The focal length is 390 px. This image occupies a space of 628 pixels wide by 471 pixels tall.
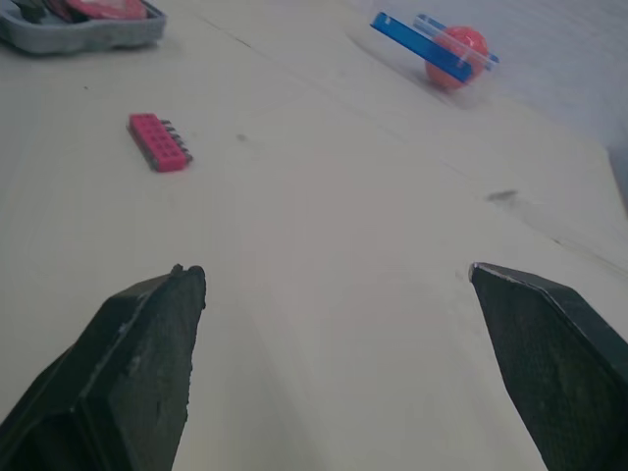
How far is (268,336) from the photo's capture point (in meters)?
0.16

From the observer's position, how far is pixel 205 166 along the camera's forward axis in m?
0.23

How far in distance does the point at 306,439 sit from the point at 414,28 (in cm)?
49.7

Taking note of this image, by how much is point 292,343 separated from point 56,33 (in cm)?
25.0

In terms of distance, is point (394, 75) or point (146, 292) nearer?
point (146, 292)

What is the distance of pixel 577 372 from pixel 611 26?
27.81 inches

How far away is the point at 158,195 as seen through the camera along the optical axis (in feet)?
0.66

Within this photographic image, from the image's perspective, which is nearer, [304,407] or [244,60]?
[304,407]

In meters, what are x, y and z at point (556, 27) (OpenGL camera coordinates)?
(0.365, 0.311, -0.584)

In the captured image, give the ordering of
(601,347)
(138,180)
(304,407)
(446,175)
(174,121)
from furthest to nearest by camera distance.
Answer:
1. (446,175)
2. (174,121)
3. (138,180)
4. (304,407)
5. (601,347)

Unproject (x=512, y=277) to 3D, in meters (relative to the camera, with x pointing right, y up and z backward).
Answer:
(0.043, -0.010, -0.083)

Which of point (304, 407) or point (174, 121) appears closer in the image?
point (304, 407)

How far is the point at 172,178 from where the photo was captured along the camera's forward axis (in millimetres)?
214

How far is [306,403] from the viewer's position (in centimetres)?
14.8

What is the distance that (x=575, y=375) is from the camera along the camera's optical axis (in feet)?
0.20

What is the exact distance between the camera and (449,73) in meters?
0.47

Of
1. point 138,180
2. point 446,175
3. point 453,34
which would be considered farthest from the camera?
point 453,34

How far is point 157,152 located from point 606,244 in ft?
1.25

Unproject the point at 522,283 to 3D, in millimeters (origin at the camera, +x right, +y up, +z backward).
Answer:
(42, -10, -78)

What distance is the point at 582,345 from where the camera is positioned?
2.41 inches

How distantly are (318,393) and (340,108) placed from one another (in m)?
0.28

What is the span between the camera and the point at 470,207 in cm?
31.0
